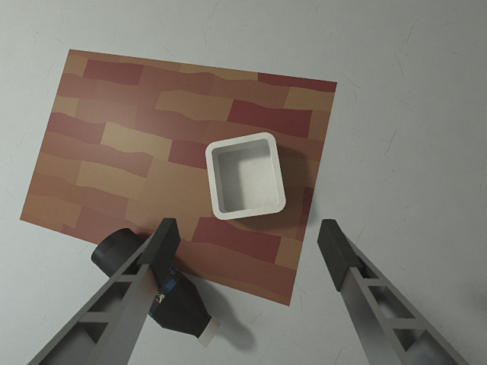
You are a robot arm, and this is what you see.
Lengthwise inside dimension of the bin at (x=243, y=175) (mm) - 83 mm
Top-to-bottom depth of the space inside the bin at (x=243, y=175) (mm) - 29 mm
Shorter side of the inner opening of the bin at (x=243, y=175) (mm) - 74 mm
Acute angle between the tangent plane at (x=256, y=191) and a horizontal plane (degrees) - 0 deg
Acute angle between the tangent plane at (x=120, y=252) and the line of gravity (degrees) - 55 deg
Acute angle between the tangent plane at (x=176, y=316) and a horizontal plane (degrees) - 25 deg
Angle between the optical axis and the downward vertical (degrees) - 10 deg
